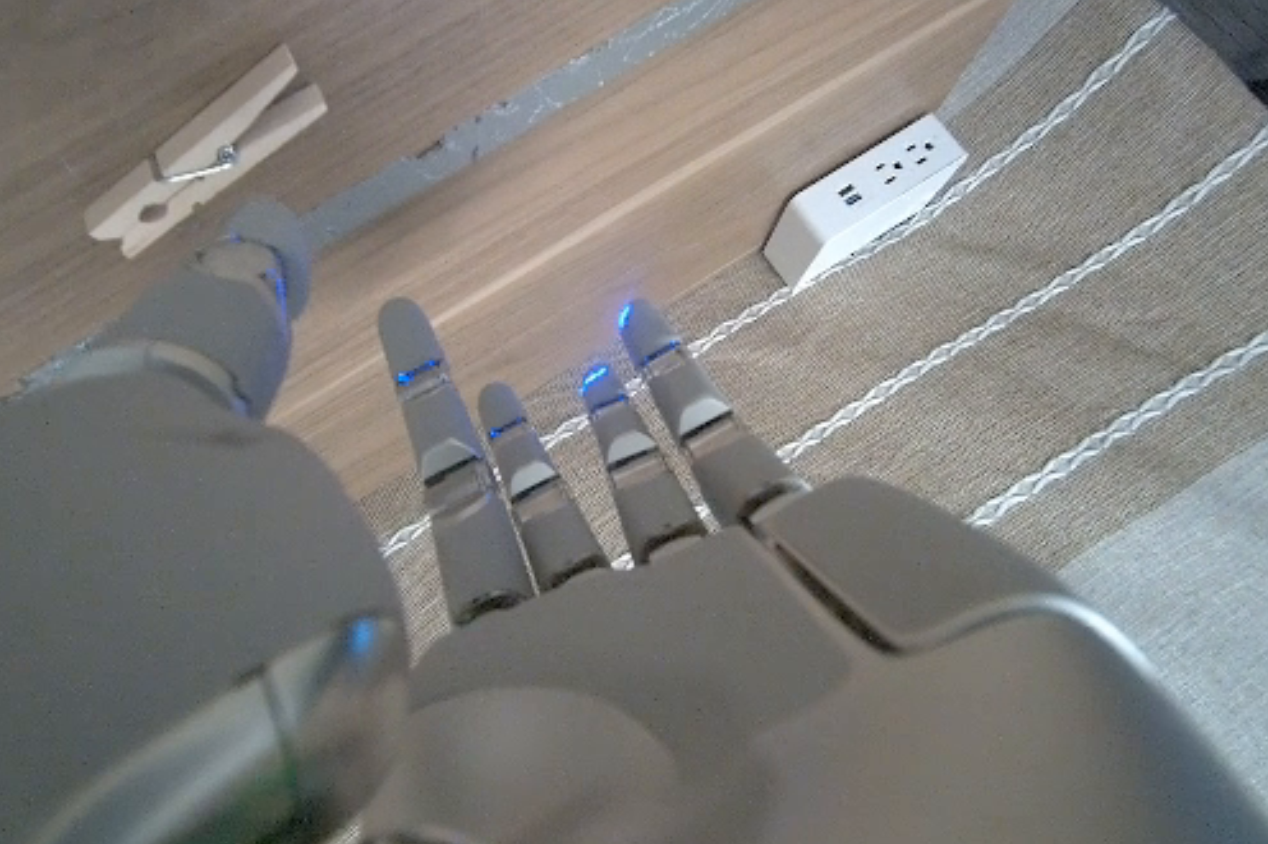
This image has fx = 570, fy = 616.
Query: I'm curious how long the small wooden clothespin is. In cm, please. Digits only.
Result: 6.3
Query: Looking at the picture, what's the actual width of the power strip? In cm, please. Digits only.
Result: 6.0
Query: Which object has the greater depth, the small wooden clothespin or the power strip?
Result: power strip
